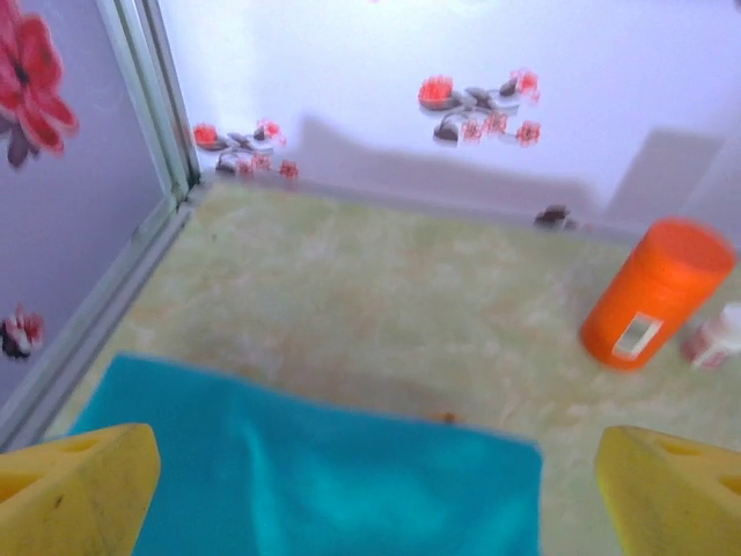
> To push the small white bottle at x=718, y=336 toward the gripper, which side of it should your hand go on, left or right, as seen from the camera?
Right
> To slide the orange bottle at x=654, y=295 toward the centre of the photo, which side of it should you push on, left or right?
Right
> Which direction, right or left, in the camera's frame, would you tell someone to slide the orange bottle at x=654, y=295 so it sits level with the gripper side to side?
Left
